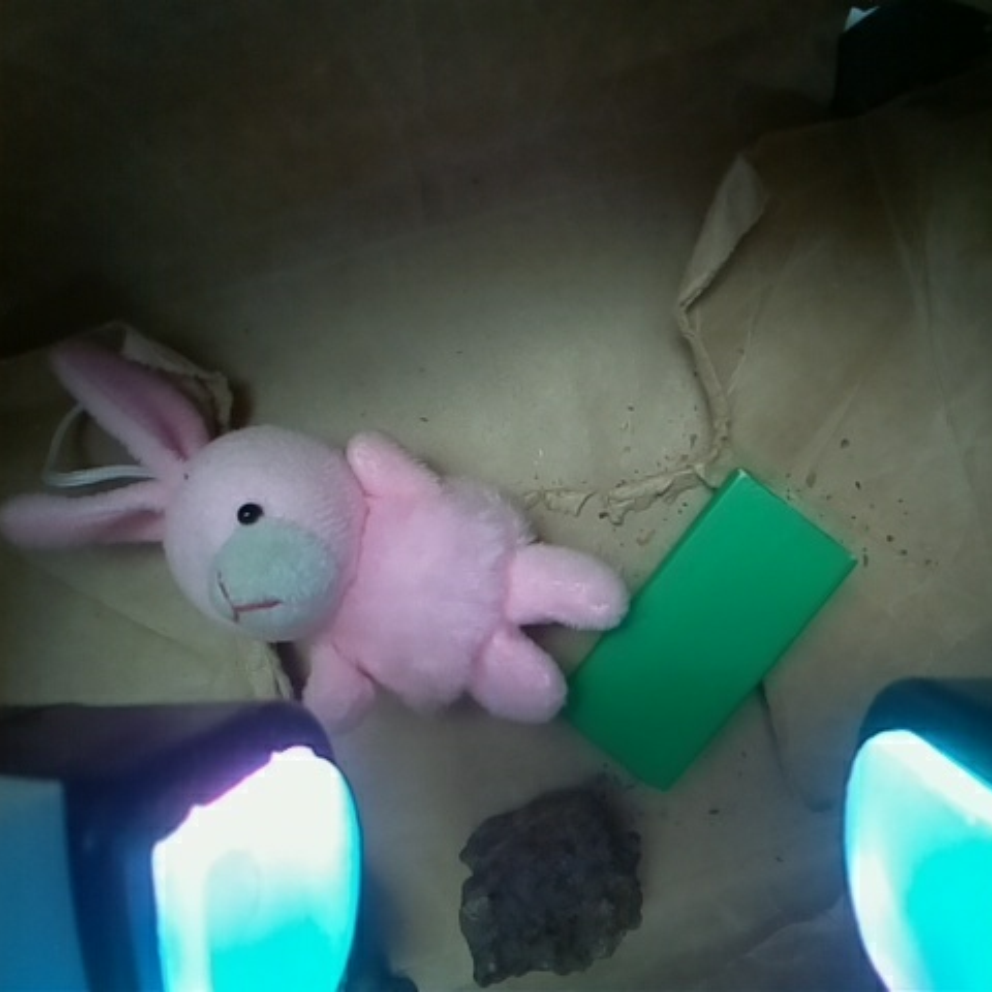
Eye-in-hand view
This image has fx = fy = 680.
To pick up the flat green block at 714,627, how wide is it across? Answer in centimeters. No need to be exact.
~3 centimetres
The pink plush bunny at 333,561 or the flat green block at 714,627, which one's closer?
the pink plush bunny
Estimate the actual length of the flat green block at 714,627. Answer in centimeters. No need to be exact.
~6 centimetres
Can you measure the pink plush bunny at 333,561 to the rock at 552,883? Answer in centimeters. No need to be exact.
~8 centimetres
